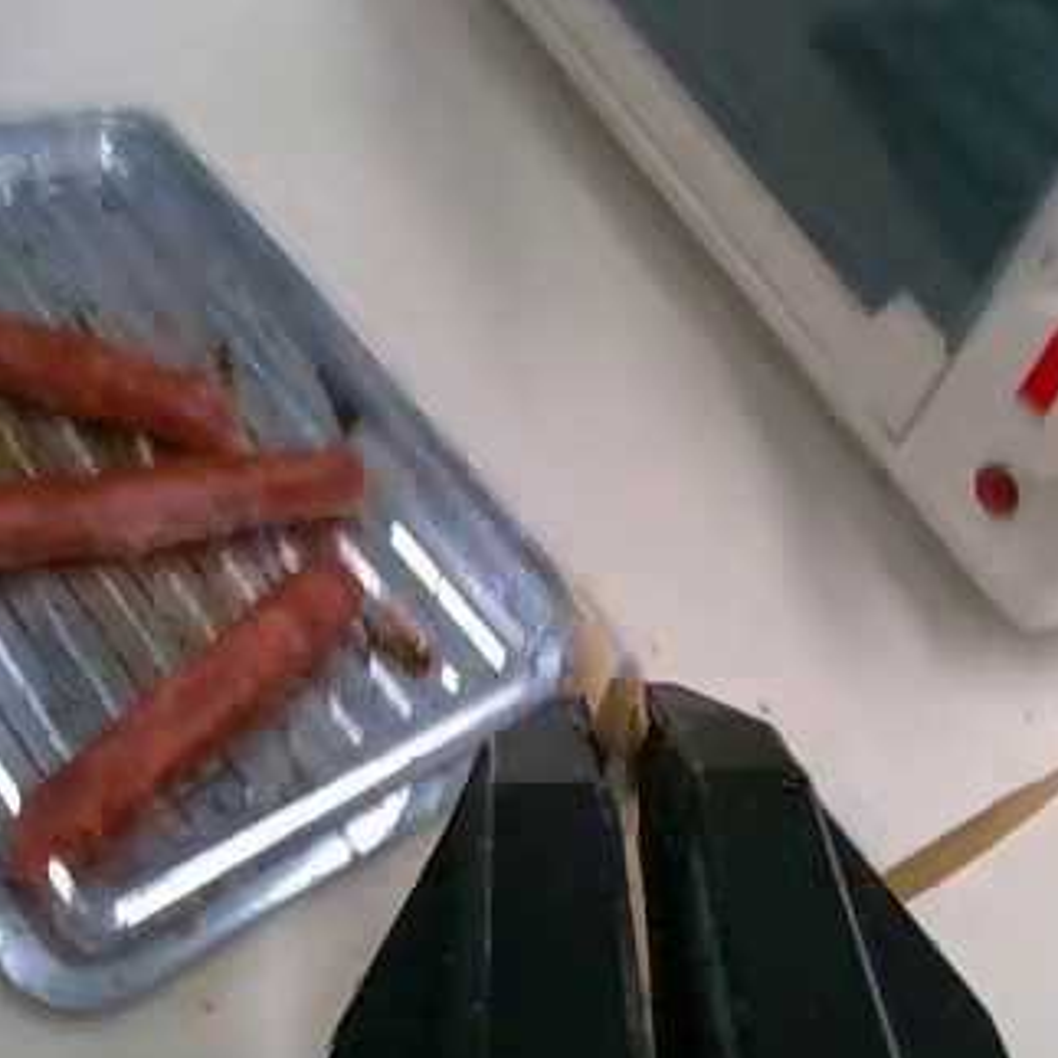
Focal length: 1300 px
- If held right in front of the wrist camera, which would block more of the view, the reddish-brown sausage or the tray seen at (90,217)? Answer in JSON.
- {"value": "the tray"}
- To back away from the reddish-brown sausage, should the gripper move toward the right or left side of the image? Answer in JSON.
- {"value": "right"}
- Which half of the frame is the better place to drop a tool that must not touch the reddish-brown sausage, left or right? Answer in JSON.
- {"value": "right"}
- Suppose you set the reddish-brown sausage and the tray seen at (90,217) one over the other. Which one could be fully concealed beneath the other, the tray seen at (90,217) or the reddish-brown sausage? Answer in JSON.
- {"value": "the reddish-brown sausage"}
